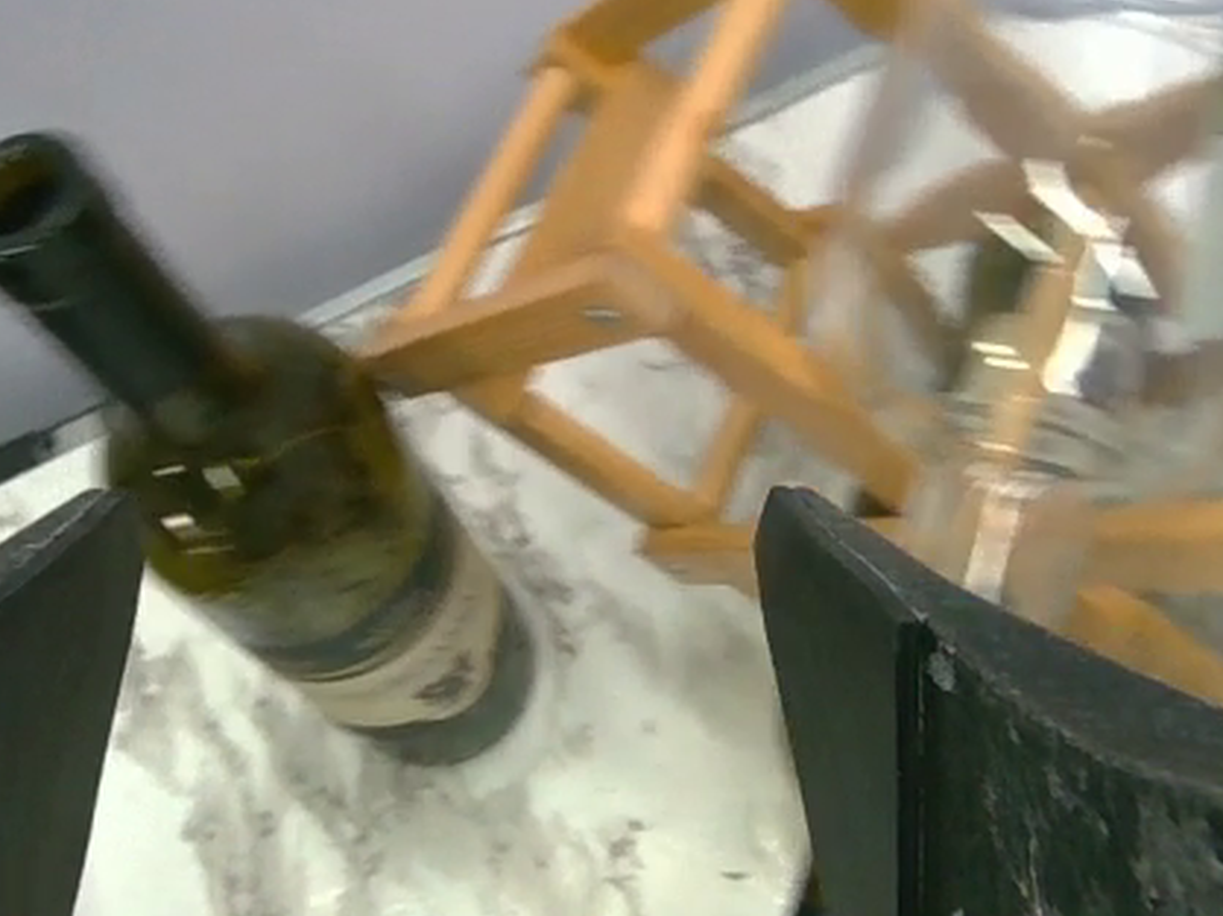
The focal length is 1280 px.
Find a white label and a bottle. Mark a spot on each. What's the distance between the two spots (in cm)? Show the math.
White label: at (425, 680), depth ~ 37.2 cm
Bottle: at (305, 537), depth ~ 30.0 cm
Offset in the image plane ~ 5.8 cm
Depth offset = 37.2 - 30.0 = 7.2 cm
Distance = sqrt(offset in the image plane**2 + depth offset**2) = sqrt(5.8**2 + 7.2**2) = 9.2 cm
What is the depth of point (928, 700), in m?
0.091
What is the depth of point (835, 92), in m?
0.563
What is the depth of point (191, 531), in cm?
29.3
